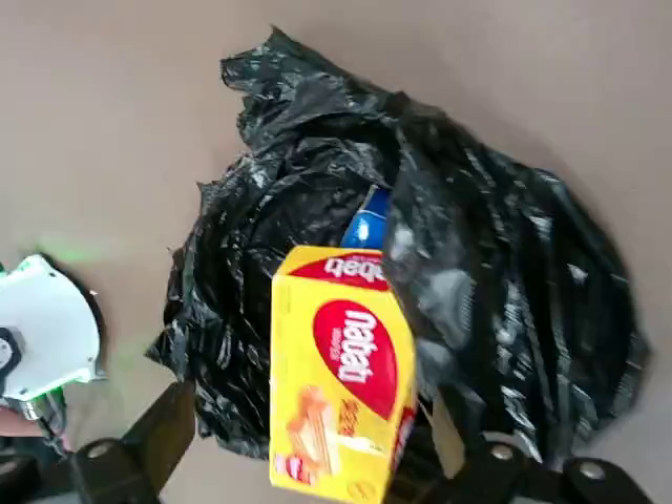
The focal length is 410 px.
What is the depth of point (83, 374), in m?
0.562
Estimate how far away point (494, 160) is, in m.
0.233
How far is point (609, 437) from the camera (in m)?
0.292
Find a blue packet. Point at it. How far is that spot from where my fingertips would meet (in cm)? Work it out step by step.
Where the fingertips would meet: pixel (316, 390), depth ≈ 15.6 cm
Blue packet: pixel (365, 222), depth ≈ 25.4 cm
Ahead = object depth − fingertip depth = 25.4 − 15.6 = 9.8 cm
Right of the fingertips ≈ 2.6 cm
Down from the fingertips ≈ -7.3 cm
Total distance = √(ahead² + right² + down²) = √(9.8² + 2.6² + (-7.3)²) = 12.5 cm
